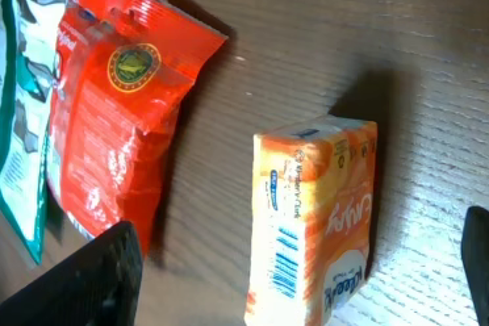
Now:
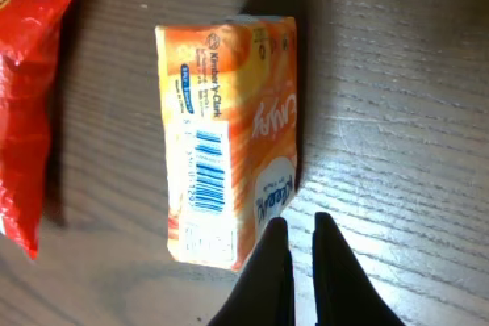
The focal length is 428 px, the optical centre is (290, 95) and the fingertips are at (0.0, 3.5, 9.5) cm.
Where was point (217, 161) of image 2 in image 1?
[293, 254]
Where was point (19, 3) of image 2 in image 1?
[152, 86]
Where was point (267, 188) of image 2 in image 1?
[336, 278]
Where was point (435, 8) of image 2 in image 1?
out of view
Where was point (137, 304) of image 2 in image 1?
out of view
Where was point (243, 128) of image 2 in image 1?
[318, 228]
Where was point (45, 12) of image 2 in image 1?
[170, 96]
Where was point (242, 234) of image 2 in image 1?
[309, 321]
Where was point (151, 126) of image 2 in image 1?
[243, 196]
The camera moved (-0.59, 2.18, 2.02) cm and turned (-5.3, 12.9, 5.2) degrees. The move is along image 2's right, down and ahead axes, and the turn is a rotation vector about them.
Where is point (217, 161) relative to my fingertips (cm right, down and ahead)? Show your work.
In image 1: (293, 254)
Lens distortion: small
With the camera's turn undone = (293, 254) rotated by (5.3, -12.9, -5.2) degrees = (209, 216)
Parallax in y = 216 - 161 = 55 px
Pixels from centre = 216 - 95 = 121 px
Depth = (focal length * move down - pixels from centre * move ahead) / parallax = (428 * 2.18 - 121 * 2.02) / 55 = (933.04 - 244.42) / 55 = 688.62 / 55 = 12.5 cm
Right of the camera = (x - centre x) * depth / focal length = (217 - 290) * 12.5 / 428 = -2.1 cm
Down from the camera = (y - centre y) * depth / focal length = (161 - 95) * 12.5 / 428 = 1.9 cm
From the fingertips = (right, down, depth) - fingertips = (-2.1, 1.9, 12.5) - (0.0, 3.5, 9.5) = (-2.1, -1.6, 3.0) cm
Would closing now pinch that exact spot? no
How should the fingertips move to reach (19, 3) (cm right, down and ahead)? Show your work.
In image 1: (152, 86)
Lens distortion: small
With the camera's turn undone = (152, 86) rotated by (5.3, -12.9, -5.2) degrees = (32, 62)
Parallax in y = 62 - 3 = 59 px
Pixels from centre = 62 - 95 = -33 px
Depth = (focal length * move down - pixels from centre * move ahead) / parallax = (428 * 2.18 - (-33) * 2.02) / 59 = (933.04 - (-66.66)) / 59 = 999.7 / 59 = 16.9 cm
Right of the camera = (x - centre x) * depth / focal length = (19 - 290) * 16.9 / 428 = -10.7 cm
Down from the camera = (y - centre y) * depth / focal length = (3 - 95) * 16.9 / 428 = -3.6 cm
From the fingertips = (right, down, depth) - fingertips = (-10.7, -3.6, 16.9) - (0.0, 3.5, 9.5) = (-10.7, -7.1, 7.4) cm
Would closing now pinch that exact spot? no
